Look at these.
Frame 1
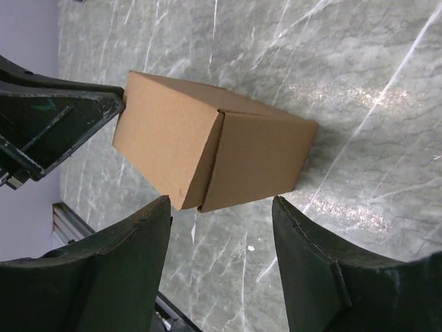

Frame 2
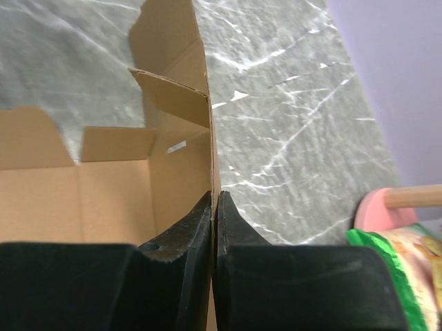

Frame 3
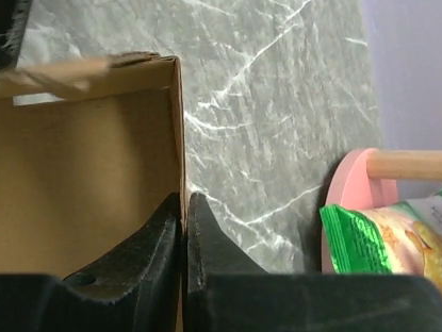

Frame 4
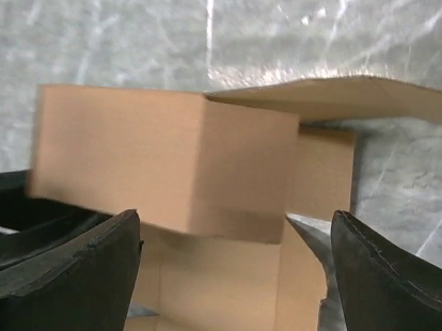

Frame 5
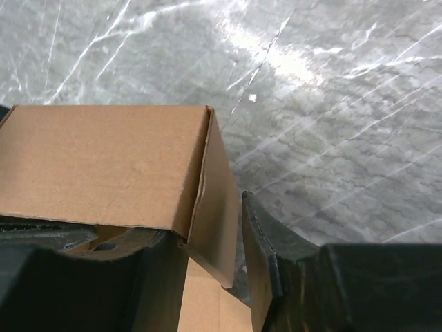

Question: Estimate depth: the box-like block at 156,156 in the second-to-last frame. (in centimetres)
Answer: 18.5 cm from the camera.

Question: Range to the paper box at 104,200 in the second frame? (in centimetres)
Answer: That's 22.4 cm.

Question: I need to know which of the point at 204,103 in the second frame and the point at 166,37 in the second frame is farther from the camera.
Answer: The point at 166,37 in the second frame is the more distant one.

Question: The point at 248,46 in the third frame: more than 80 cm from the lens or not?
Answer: No

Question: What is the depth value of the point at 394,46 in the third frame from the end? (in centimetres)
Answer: Close to 51.8 cm.

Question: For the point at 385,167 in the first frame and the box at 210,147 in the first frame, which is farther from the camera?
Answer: The point at 385,167 in the first frame is more distant.

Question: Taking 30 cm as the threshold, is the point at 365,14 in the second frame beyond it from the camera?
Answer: Yes

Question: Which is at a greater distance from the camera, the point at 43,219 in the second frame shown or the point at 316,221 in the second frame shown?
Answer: The point at 316,221 in the second frame shown is further.

